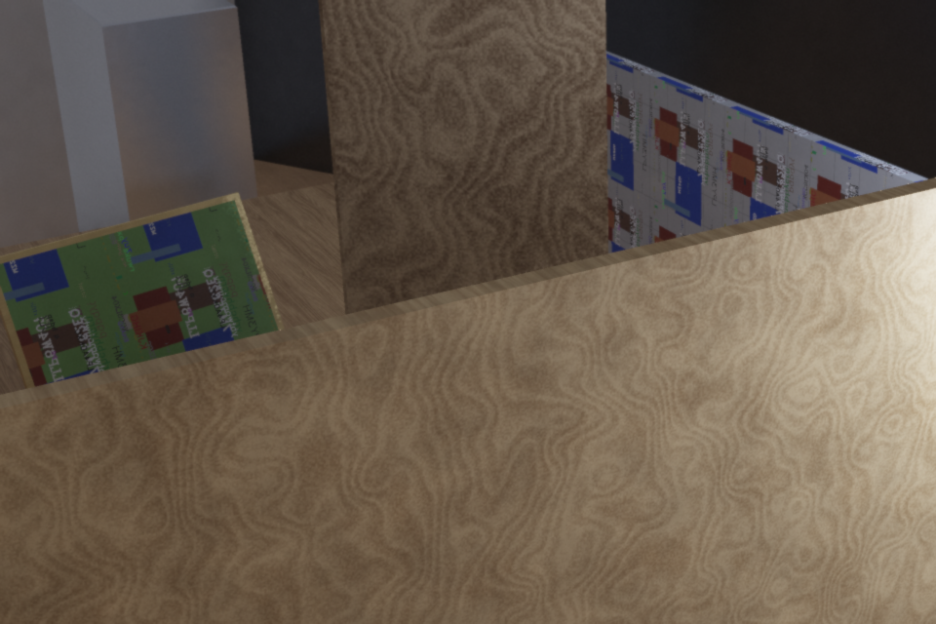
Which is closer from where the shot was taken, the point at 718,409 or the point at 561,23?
the point at 718,409

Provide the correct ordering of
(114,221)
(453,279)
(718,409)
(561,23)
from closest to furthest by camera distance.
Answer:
(718,409)
(561,23)
(453,279)
(114,221)

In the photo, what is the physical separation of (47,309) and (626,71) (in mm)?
931

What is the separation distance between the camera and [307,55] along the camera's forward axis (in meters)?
4.877

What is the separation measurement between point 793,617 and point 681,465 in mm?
218

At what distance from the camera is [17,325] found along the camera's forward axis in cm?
186.0

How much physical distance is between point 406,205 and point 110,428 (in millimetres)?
503

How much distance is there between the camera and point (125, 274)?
194.0 centimetres

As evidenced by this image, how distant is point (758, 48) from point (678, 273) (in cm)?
296.3

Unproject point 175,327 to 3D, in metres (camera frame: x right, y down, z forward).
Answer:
(-0.369, 0.019, 1.964)

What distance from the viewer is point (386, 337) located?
107.0 centimetres

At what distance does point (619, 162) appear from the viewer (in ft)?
7.845

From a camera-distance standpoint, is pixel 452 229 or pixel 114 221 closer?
pixel 452 229

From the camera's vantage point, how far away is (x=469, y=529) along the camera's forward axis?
115.9 centimetres

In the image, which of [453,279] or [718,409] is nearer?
[718,409]

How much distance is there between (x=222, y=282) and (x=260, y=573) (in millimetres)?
958

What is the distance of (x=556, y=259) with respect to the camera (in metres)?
1.453

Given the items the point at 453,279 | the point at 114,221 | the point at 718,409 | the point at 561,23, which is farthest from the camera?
the point at 114,221

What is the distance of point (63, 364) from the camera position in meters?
1.882

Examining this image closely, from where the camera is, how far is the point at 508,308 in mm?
1106

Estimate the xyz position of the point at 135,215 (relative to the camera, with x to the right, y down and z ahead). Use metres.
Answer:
(-0.754, -0.217, 3.519)

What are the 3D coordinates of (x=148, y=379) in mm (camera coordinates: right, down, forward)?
(-206, 44, 1002)

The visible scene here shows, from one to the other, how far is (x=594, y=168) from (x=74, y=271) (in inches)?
30.66
